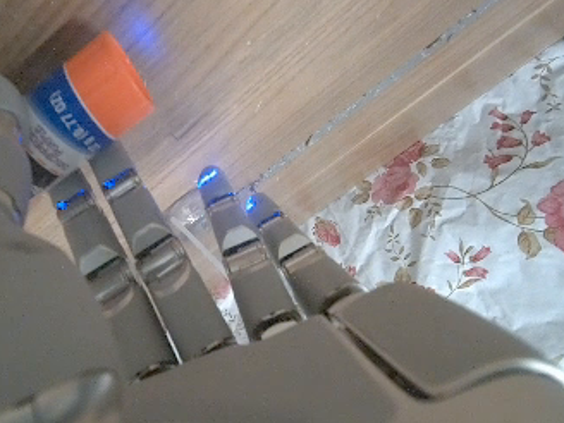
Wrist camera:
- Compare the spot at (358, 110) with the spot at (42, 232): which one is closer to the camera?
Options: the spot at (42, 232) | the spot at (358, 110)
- the spot at (42, 232)
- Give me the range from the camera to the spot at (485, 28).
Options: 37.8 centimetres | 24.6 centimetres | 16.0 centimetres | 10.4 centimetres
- 37.8 centimetres
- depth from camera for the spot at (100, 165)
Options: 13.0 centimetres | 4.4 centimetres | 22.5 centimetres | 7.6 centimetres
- 13.0 centimetres
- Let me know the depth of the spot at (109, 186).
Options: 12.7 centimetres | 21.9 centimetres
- 12.7 centimetres
